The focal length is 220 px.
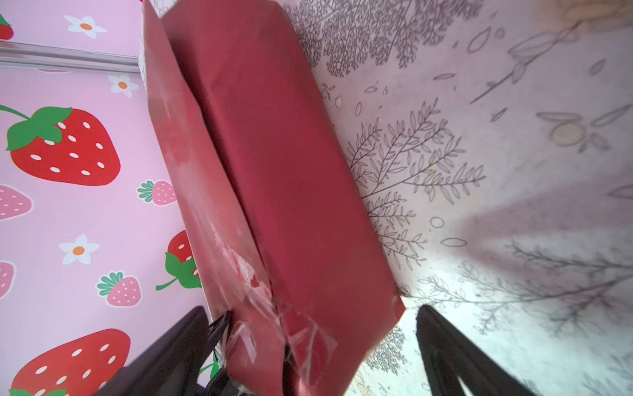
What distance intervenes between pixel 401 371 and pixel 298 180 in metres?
0.145

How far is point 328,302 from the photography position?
0.103 meters

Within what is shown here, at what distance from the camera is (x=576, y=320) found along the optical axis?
0.275 feet

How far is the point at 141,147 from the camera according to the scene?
598 millimetres

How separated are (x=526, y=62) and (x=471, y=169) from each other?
0.128 ft

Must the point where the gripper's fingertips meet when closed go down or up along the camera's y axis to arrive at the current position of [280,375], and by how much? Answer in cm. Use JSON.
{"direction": "down", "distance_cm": 2.1}

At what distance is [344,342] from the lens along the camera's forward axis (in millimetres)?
102

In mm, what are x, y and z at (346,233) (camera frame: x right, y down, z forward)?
(18, 21, 119)

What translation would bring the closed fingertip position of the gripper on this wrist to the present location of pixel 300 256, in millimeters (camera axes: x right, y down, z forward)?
(-5, -23, 6)

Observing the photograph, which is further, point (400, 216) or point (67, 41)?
point (67, 41)

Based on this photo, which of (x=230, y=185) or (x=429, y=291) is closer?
(x=230, y=185)

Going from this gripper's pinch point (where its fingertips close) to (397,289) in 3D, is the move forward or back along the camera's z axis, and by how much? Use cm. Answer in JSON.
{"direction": "forward", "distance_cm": 4.4}

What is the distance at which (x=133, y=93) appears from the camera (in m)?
0.602

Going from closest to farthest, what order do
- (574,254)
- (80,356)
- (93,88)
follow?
1. (574,254)
2. (80,356)
3. (93,88)

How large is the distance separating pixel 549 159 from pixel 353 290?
0.093 meters

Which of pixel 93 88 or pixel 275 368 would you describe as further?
pixel 93 88

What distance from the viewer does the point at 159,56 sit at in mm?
108

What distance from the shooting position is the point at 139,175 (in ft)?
1.929

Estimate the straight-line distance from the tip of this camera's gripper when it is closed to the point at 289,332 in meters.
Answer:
0.010

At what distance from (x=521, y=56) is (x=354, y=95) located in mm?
74

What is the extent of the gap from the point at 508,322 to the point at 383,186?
0.266ft

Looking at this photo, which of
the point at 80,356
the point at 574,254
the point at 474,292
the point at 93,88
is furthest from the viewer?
the point at 93,88

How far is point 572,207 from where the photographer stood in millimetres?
78

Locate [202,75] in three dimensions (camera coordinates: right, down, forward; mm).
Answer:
(-52, -51, 104)

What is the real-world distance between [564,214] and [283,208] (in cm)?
10.7

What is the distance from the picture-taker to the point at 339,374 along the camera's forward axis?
0.098 meters

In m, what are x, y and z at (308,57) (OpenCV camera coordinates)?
(-0.003, -0.086, 0.152)
